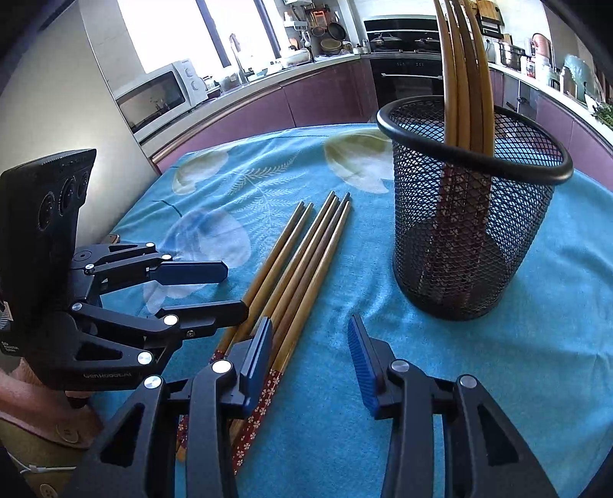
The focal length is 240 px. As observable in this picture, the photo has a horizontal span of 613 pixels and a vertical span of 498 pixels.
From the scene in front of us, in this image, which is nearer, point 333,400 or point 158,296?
point 333,400

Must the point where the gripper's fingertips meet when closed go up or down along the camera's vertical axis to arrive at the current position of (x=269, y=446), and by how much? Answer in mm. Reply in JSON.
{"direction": "down", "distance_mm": 57}

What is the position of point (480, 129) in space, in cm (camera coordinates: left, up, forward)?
(-8.4, 6.6, 7.7)

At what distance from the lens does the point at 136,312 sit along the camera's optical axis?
18.1 centimetres

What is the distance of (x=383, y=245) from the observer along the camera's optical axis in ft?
0.52

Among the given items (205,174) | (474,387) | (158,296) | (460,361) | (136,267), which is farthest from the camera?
(205,174)

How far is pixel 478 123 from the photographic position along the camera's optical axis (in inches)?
3.03

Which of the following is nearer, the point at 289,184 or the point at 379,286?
the point at 379,286

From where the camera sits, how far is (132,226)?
30.8 centimetres

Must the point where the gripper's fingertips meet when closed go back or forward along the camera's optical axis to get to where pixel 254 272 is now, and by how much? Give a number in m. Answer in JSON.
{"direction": "forward", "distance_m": 0.045}

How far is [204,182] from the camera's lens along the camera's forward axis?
0.31 m

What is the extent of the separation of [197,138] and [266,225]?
2.057ft

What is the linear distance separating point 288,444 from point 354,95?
2.20 m

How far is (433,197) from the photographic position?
3.05 inches

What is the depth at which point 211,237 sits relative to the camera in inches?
8.57

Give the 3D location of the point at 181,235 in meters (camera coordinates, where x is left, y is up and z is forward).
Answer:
(0.144, 0.034, 0.239)

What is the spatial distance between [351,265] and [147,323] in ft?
0.41

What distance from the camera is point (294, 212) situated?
7.89 inches

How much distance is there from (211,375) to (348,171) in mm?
220

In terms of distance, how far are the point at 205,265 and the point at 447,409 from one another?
0.551 feet

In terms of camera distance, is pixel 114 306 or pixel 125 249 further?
pixel 114 306

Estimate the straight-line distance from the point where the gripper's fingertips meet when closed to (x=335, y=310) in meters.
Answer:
0.02

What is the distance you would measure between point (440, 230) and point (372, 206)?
107mm

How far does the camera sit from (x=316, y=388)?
11.1cm

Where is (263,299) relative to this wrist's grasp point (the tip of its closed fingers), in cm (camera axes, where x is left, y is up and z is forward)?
(3.0, 1.4, 2.3)

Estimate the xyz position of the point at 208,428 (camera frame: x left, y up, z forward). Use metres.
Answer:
(0.027, -0.045, 0.049)

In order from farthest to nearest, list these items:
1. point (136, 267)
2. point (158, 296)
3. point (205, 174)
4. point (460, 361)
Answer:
point (205, 174) → point (158, 296) → point (136, 267) → point (460, 361)
